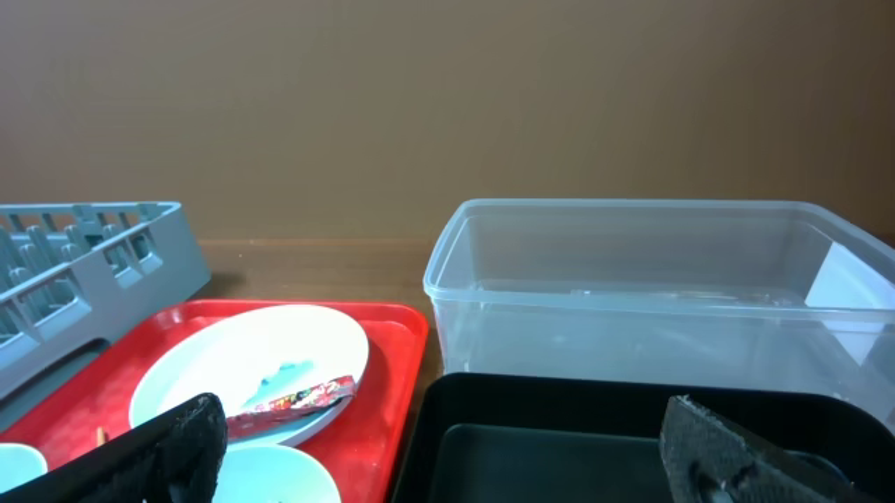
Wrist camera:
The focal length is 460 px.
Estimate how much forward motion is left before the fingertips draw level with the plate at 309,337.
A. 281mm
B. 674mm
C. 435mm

A

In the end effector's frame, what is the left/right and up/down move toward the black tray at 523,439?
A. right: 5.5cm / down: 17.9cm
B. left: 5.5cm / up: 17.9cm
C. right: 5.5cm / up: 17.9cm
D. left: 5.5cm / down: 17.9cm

A

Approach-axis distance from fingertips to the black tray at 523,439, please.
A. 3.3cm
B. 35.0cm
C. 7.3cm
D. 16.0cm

D

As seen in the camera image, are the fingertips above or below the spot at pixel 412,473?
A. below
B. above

B

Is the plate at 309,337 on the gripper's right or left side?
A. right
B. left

B

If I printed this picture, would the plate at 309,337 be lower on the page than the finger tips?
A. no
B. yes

A

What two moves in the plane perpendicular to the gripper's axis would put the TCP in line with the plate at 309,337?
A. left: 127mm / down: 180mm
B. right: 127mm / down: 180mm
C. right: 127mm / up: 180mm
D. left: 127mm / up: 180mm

A

